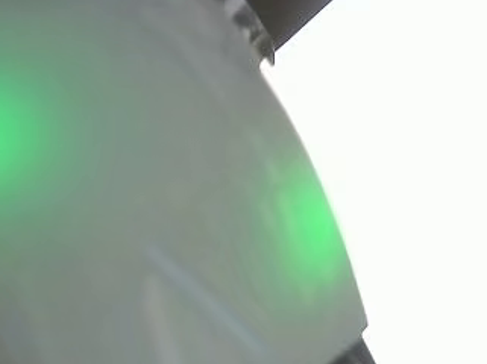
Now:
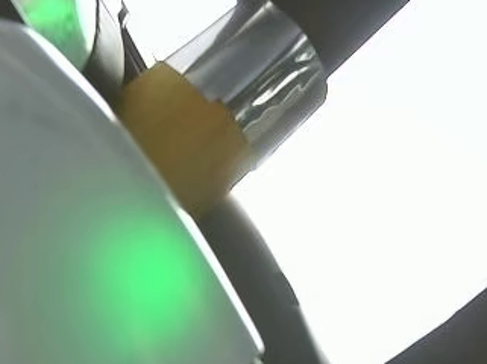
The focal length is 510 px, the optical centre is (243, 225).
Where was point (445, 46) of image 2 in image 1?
out of view
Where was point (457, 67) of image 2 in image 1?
out of view
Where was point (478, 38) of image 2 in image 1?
out of view
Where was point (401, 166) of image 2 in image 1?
out of view
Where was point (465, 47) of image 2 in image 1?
out of view
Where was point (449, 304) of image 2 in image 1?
out of view
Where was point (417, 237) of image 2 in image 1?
out of view
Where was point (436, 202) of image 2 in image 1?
out of view
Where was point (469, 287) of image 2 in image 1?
out of view
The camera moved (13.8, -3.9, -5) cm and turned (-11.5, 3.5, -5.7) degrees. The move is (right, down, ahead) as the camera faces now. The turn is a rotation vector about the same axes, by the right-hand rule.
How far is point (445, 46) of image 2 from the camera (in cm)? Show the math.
Match in image 1: out of view, so can't triangulate
Depth ≈ 44.8 cm
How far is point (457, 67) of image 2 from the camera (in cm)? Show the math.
Match in image 1: out of view, so can't triangulate
Depth ≈ 46.6 cm
